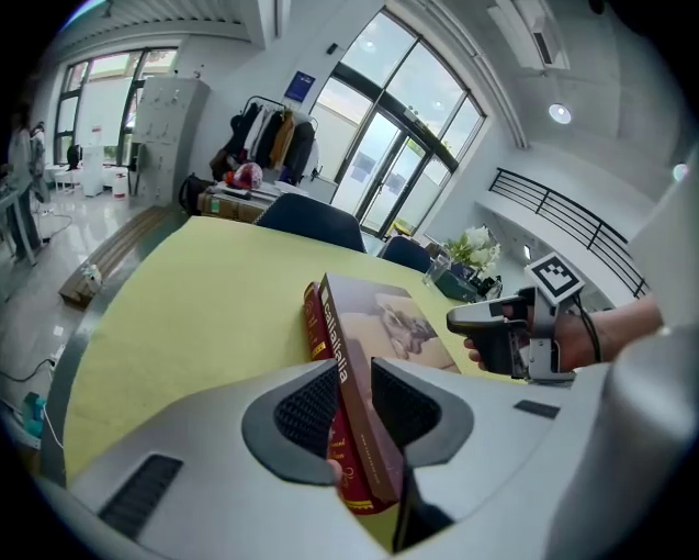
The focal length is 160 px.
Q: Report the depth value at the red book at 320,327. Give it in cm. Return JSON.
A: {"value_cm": 19.6}
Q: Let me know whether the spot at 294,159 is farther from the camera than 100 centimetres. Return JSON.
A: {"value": true}
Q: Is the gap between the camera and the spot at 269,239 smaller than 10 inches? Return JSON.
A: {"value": false}
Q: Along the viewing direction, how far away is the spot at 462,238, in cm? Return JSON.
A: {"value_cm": 51.6}
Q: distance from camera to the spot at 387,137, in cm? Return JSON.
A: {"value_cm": 260.9}
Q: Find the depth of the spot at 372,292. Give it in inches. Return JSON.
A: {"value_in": 9.7}
